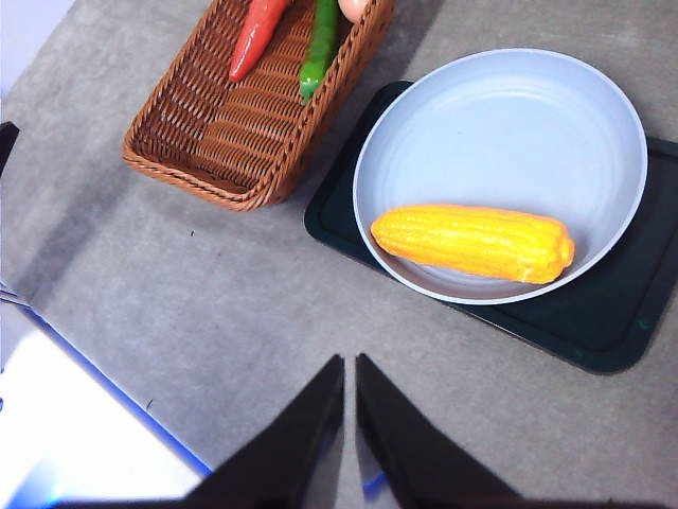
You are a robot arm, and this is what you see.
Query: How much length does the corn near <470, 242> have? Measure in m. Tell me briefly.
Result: End to end, the corn near <470, 242> spans about 0.134 meters.
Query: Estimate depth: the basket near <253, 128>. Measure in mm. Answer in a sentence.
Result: The basket near <253, 128> appears at a camera distance of 462 millimeters.
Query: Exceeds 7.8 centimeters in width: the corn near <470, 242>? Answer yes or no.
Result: No.
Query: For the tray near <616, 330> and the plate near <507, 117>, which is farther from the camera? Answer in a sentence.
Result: Looking at the tray near <616, 330> and the plate near <507, 117>, the one further back is the plate.
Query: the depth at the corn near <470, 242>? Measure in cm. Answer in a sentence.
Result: Relative to the camera, the corn near <470, 242> sits at a depth of 30.4 centimeters.
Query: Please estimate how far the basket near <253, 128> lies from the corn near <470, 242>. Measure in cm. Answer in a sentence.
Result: The distance separating the basket near <253, 128> and the corn near <470, 242> is roughly 25.8 centimeters.
